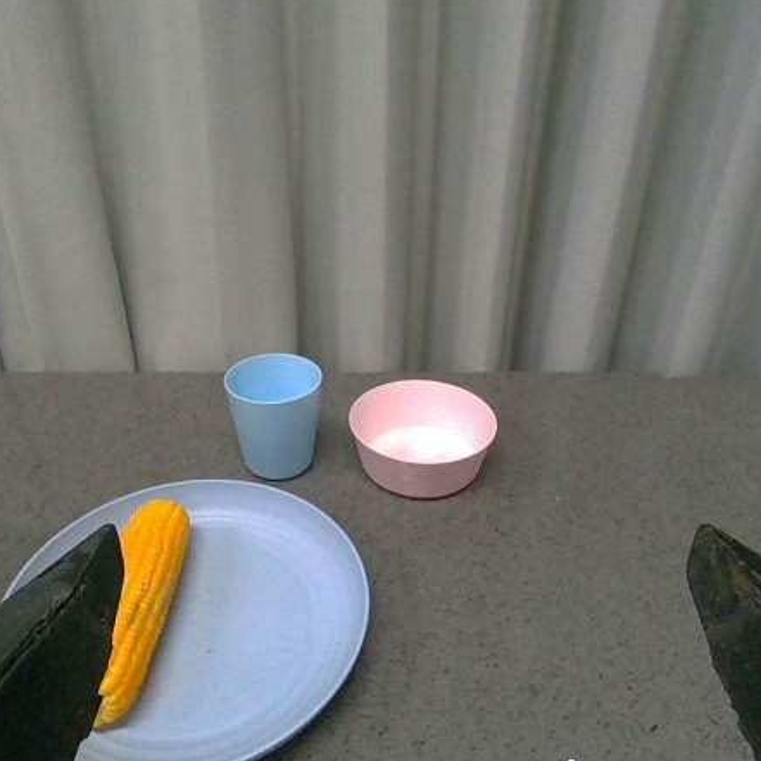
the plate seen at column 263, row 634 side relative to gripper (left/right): Left.
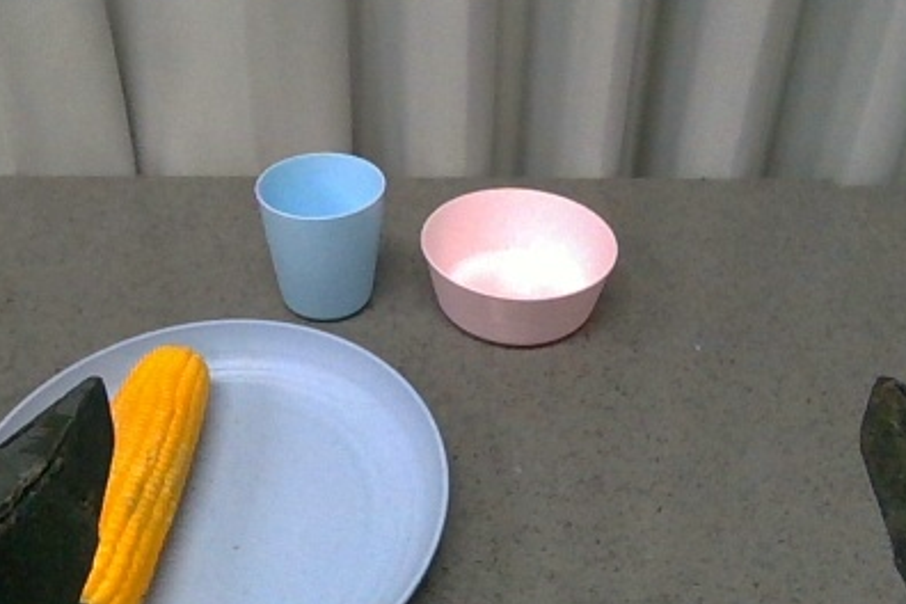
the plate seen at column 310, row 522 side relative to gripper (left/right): Left.
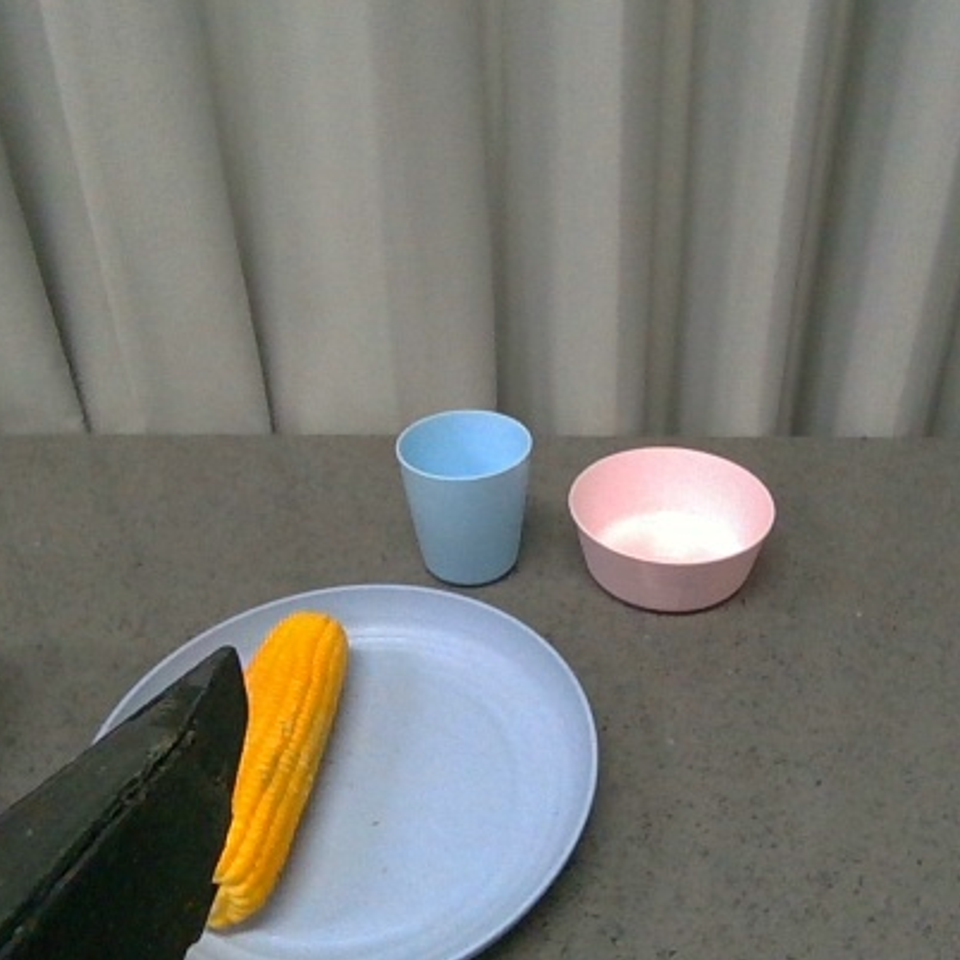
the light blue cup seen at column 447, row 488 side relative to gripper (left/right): Left.
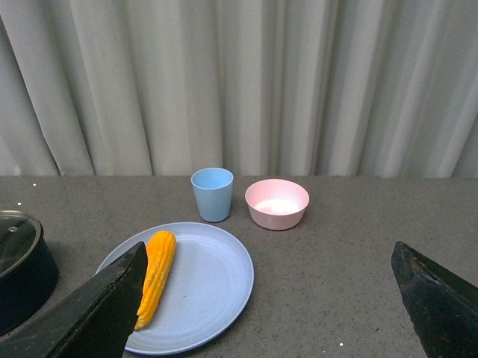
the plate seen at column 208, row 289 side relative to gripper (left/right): Left.
